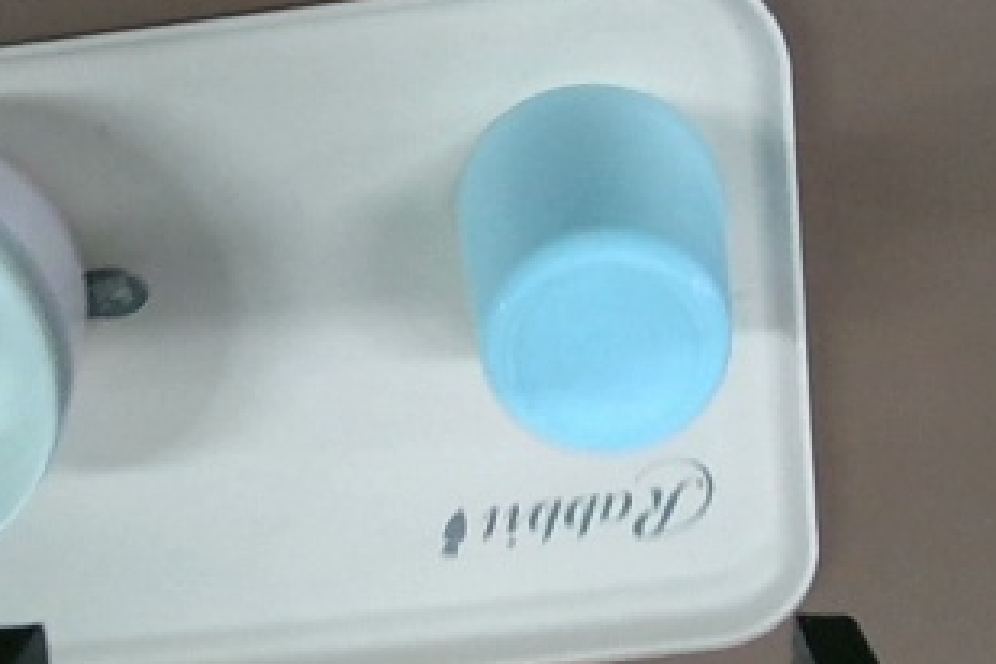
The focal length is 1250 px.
(1) To pick up the light blue cup at pixel column 594, row 191, how wide is it across (mm)? No need to be exact. Reply in plain English.
Solution: Close to 59 millimetres.
